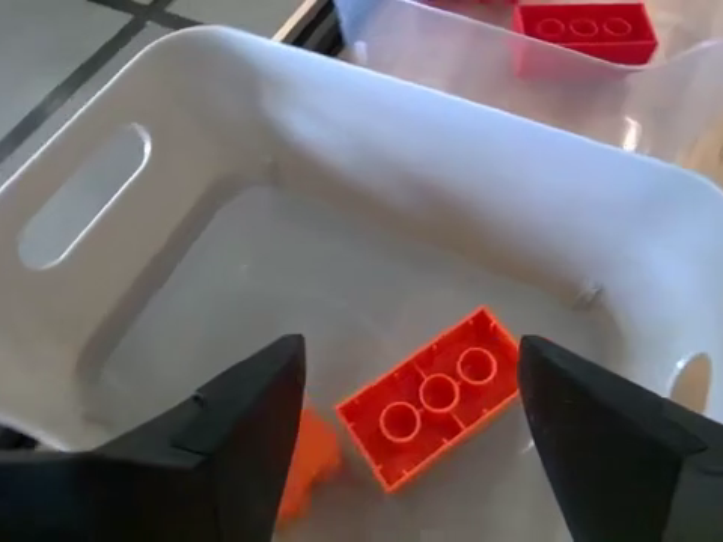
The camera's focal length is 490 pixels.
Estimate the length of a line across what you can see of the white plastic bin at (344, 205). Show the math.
Physical size ≈ 12.8 cm
Edges: (318, 57), (330, 421)
Apparent size = sqrt((330 - 318)^2 + (421 - 57)^2) = 364 px
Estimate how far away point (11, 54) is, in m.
1.682
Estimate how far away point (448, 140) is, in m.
0.161
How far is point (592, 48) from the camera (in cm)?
23.1
